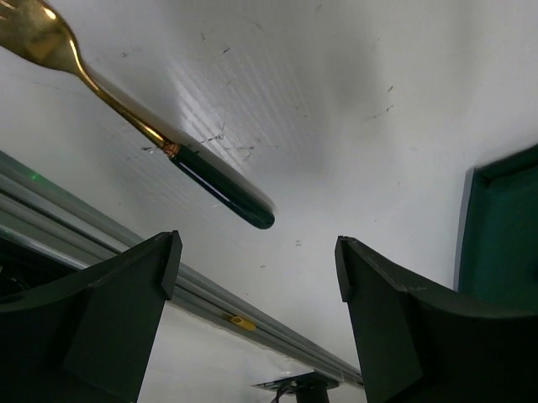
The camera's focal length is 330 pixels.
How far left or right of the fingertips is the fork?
7.6 centimetres to the left.
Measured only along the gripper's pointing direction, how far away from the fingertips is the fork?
3.6 centimetres.
